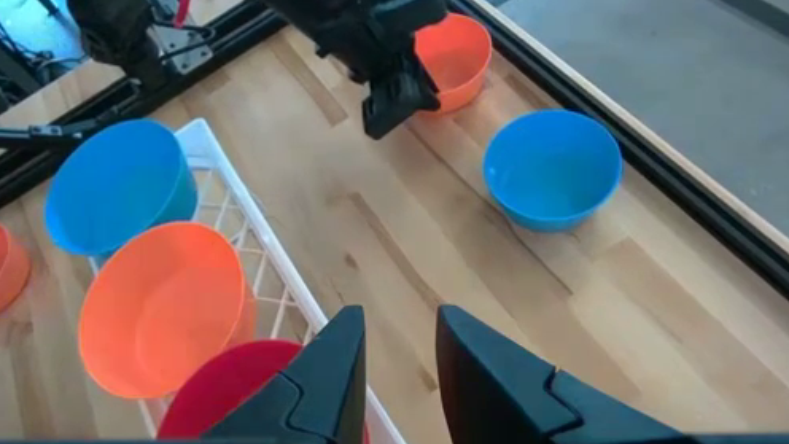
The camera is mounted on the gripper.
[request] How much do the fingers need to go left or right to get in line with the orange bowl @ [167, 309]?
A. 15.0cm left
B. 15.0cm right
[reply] A
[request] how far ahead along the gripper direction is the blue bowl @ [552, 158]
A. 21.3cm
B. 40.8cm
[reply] B
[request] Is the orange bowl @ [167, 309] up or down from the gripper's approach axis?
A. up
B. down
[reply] B
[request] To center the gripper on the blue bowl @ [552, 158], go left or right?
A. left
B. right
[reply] B
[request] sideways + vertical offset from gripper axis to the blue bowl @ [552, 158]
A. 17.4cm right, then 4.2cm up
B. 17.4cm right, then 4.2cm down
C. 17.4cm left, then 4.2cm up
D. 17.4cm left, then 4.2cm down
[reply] B
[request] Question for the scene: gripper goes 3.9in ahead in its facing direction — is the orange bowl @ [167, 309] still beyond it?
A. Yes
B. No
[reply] A
